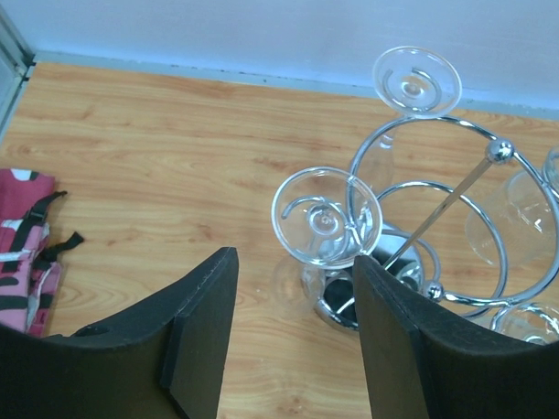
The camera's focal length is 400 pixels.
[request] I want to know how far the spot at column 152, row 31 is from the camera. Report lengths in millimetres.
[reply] 569 millimeters
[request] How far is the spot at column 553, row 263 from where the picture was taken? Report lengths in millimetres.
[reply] 237 millimeters
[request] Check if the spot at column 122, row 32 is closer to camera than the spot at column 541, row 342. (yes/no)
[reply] No
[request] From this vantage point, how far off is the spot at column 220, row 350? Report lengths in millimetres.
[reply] 120 millimeters
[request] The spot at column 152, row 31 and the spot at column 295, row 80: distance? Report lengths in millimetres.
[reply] 218 millimeters
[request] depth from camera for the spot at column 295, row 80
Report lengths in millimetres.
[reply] 612 millimeters
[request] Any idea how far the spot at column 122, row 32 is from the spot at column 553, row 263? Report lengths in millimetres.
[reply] 595 millimeters
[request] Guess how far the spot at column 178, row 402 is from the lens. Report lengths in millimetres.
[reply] 80 millimeters
